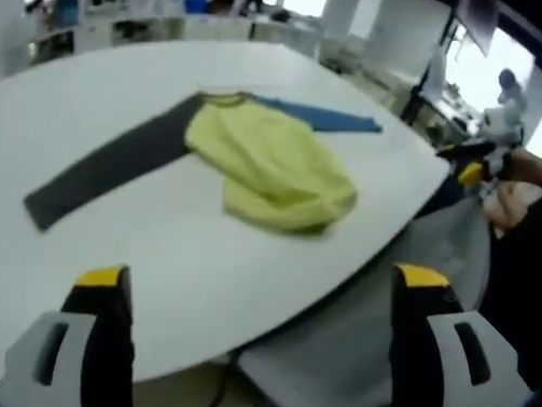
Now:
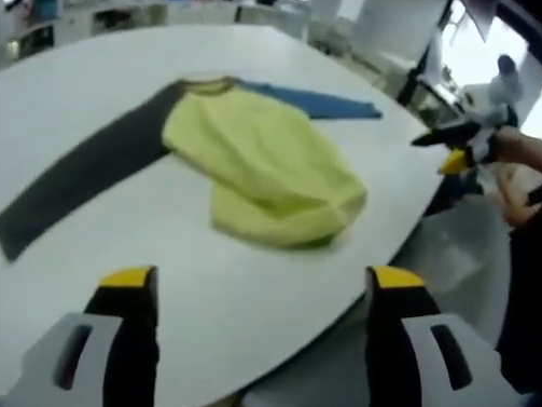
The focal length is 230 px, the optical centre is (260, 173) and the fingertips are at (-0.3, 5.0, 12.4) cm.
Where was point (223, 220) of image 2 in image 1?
[234, 208]
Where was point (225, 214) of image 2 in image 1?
[236, 203]
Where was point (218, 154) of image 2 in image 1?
[231, 156]
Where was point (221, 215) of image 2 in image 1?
[232, 204]
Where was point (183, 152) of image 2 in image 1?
[202, 152]
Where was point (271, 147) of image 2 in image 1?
[277, 152]
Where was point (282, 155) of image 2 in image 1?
[287, 160]
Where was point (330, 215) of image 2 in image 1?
[324, 208]
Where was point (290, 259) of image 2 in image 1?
[288, 242]
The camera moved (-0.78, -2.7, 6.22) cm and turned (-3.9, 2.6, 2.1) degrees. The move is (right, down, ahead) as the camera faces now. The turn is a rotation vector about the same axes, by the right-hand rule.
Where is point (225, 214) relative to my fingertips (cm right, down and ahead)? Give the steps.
In image 1: (236, 203)
Lens distortion: small
Corrected for the turn = (236, 203) rotated by (3.9, -2.6, -2.1) degrees = (226, 188)
Disparity in y = 188 - 214 = -26 px
Pixels from centre = 188 - 173 = 15 px
Depth = (focal length * move down - pixels from centre * move ahead) / disparity = (230 * (-2.7) - 15 * 6.22) / (-26) = (-621 - 93.3) / (-26) = -714.3 / (-26) = 27.5 cm
Right of the camera = (x - centre x) * depth / focal length = (225 - 260) * 27.5 / 230 = -4.2 cm
Down from the camera = (y - centre y) * depth / focal length = (214 - 173) * 27.5 / 230 = 4.9 cm
From the fingertips = (right, down, depth) - fingertips = (-4.2, 4.9, 27.5) - (-0.3, 5.0, 12.4) = (-3.9, -0.1, 15.1) cm
Would the fingertips close on that exact spot? no
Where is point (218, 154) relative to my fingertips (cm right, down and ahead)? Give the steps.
In image 1: (231, 156)
Lens distortion: small
Corrected for the turn = (231, 156) rotated by (3.9, -2.6, -2.1) degrees = (219, 141)
Disparity in y = 141 - 154 = -13 px
Pixels from centre = 141 - 173 = -32 px
Depth = (focal length * move down - pixels from centre * move ahead) / disparity = (230 * (-2.7) - (-32) * 6.22) / (-13) = (-621 - (-199.04)) / (-13) = -421.96 / (-13) = 32.5 cm
Right of the camera = (x - centre x) * depth / focal length = (218 - 260) * 32.5 / 230 = -5.9 cm
Down from the camera = (y - centre y) * depth / focal length = (154 - 173) * 32.5 / 230 = -2.7 cm
From the fingertips = (right, down, depth) - fingertips = (-5.9, -2.7, 32.5) - (-0.3, 5.0, 12.4) = (-5.6, -7.7, 20.1) cm
Would the fingertips close on that exact spot? no
